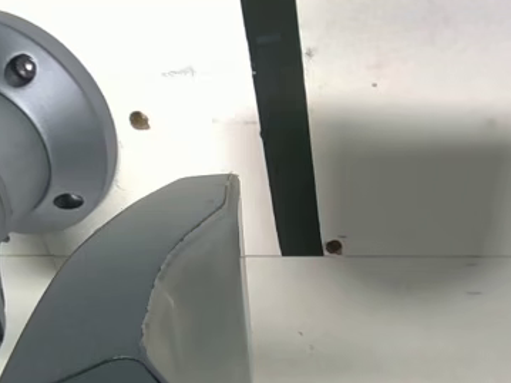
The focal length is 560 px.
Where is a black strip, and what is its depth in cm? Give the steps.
Position in the image: (276, 74)
Edge pixels: (253, 77), (303, 71)
Apparent span = √((303 − 253)² + (77 − 71)²) = 50 px
Real span ≈ 2.0 cm
Depth = focal length × real span ÷ apparent span = 560 × 2.0 ÷ 50 = 22.4 cm
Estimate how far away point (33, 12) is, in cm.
22.0
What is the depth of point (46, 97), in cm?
22.2
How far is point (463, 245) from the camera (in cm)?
24.1
